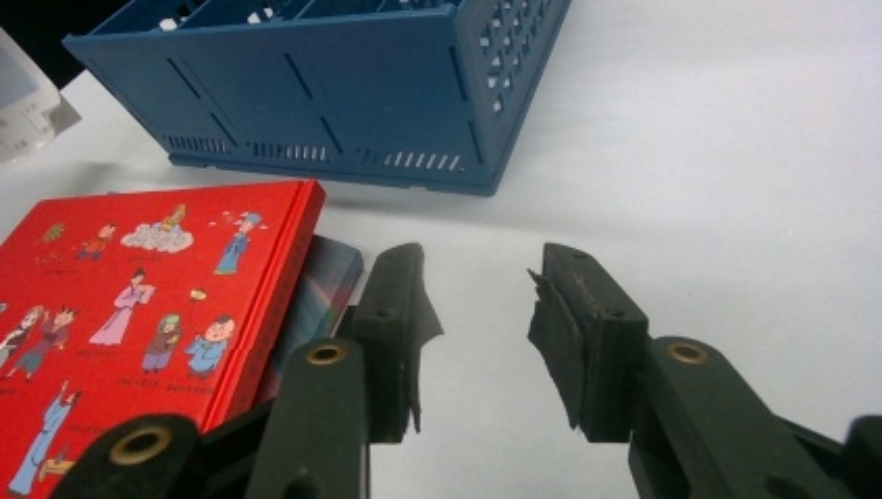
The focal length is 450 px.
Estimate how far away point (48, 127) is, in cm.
31.1
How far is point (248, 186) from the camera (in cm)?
21.5
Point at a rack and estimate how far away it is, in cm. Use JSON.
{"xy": [344, 84], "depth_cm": 20.7}
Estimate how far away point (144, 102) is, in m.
0.283
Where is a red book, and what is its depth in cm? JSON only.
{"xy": [146, 302], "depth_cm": 18.5}
